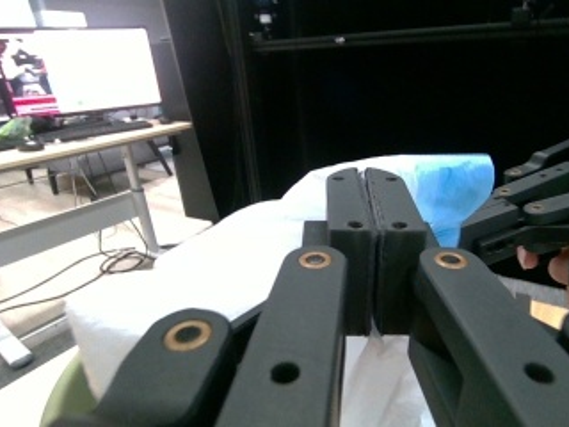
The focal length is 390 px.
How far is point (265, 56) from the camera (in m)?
1.58
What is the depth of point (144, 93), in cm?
182.6
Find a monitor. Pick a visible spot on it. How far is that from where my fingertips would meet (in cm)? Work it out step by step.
Where the fingertips would meet: at (354, 196), depth ~ 10.8 cm
Monitor: at (75, 72), depth ~ 163.3 cm
Forward = object depth - fingertip depth = 163.3 - 10.8 = 152.5 cm
Right of the fingertips ~ -112.3 cm
Down from the fingertips ~ -59.9 cm
Straight-line distance = sqrt(forward**2 + right**2 + down**2) = sqrt(152.5**2 + (-112.3)**2 + (-59.9)**2) = 198.6 cm
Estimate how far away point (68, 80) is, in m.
1.63
